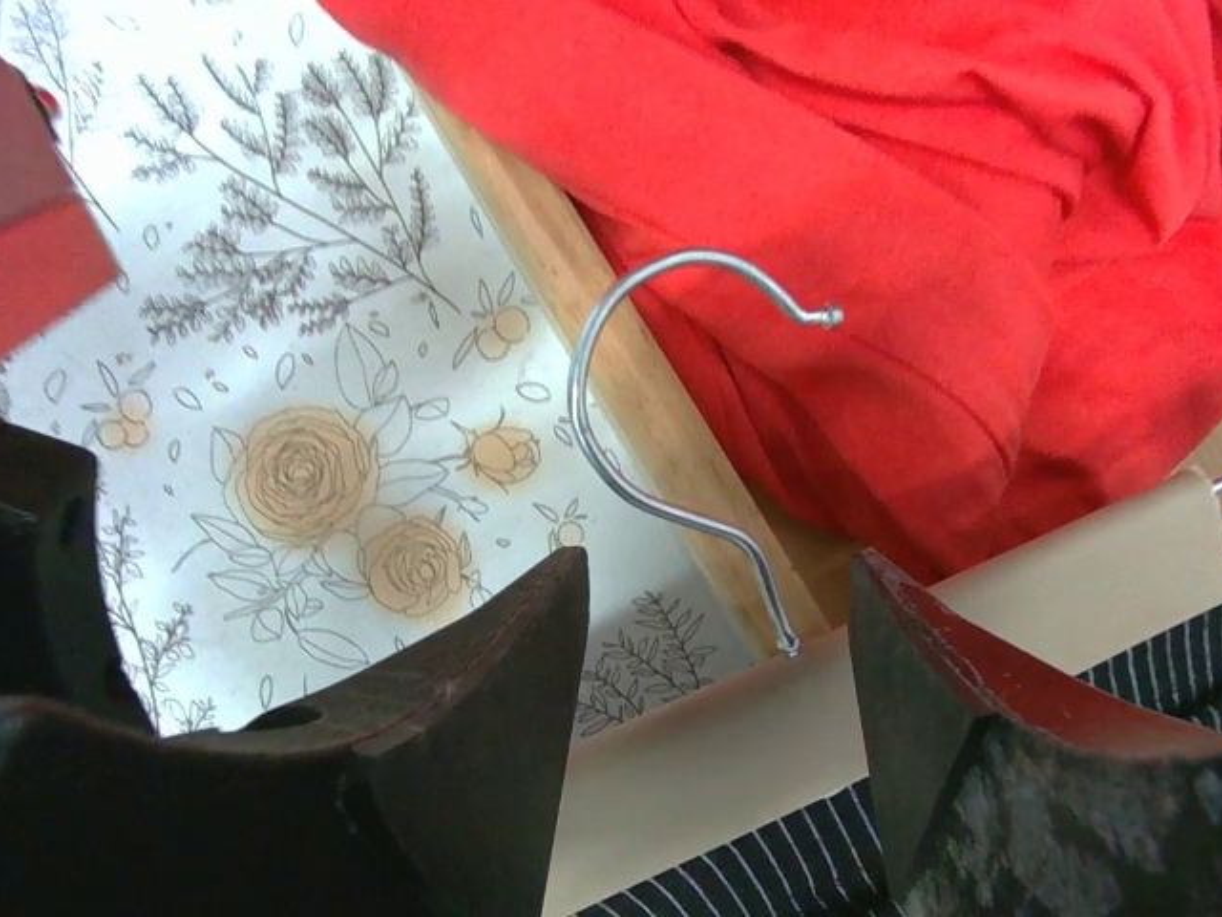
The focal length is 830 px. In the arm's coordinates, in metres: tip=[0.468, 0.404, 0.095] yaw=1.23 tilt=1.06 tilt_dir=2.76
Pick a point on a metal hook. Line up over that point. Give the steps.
Metal hook: pixel (697, 256)
Going straight down, the gripper lands at: (703, 576)
Gap right in the picture ≈ -0.002 m
Gap up in the picture ≈ 0.072 m
Picture right, in the arm's axes = (cos(yaw), sin(yaw)) = (cos(1.23), sin(1.23)) = (0.334, 0.942)
Picture up, in the arm's axes = (-sin(yaw), cos(yaw)) = (-0.942, 0.334)
Move = gap right × picture right + gap up × picture up = -0.002 × (0.334, 0.942) + 0.072 × (-0.942, 0.334) = (-0.068, 0.022) m
New position = tip + move = (0.468, 0.404) + (-0.068, 0.022) = (0.400, 0.426) m
Length of the move = √((-0.068)² + 0.022²) = 0.071 m
Lined up already (within 0.02 m)? 0.071 ≥ 0.02, so no
